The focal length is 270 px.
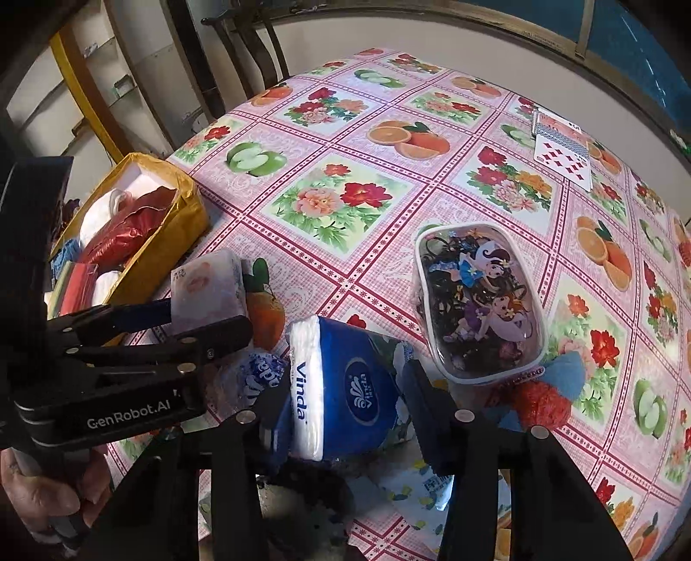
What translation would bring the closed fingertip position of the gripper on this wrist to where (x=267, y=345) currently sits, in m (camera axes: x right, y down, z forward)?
(-0.057, -0.005, 0.038)

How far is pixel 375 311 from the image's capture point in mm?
169

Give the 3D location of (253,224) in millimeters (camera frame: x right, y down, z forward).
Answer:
(-85, -63, 212)

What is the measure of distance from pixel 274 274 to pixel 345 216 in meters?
0.07

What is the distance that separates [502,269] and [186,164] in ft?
1.17

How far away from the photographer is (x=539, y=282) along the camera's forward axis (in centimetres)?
16.7

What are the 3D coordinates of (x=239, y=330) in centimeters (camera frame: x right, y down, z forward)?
(-6.3, 1.9, 13.9)

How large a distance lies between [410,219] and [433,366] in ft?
0.37

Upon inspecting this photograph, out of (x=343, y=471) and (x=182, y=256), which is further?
(x=182, y=256)

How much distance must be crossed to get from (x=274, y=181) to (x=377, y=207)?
10.6 centimetres

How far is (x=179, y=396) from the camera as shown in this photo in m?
0.08

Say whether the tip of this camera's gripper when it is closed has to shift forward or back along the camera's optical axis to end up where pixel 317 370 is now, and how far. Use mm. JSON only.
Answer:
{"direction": "back", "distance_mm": 38}

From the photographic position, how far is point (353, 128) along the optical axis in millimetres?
262

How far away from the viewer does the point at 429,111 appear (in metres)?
0.28

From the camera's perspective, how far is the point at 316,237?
0.20m

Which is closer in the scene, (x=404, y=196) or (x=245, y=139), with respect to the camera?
(x=404, y=196)

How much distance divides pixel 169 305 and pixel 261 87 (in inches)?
49.15

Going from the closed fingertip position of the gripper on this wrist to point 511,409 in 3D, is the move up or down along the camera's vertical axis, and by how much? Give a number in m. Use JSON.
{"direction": "down", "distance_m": 0.024}

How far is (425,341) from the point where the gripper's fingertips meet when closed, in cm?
5.3

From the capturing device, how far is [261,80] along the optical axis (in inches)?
33.82

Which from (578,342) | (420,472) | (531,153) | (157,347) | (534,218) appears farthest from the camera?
(531,153)

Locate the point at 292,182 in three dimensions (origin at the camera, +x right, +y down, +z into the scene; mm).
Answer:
(-56, -108, 229)

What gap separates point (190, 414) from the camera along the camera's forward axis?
8.1 centimetres

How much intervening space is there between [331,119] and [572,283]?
0.31 meters

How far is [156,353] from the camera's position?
81mm

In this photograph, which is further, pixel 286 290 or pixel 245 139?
pixel 245 139

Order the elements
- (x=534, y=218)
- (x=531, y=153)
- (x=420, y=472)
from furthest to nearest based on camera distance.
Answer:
(x=531, y=153), (x=534, y=218), (x=420, y=472)
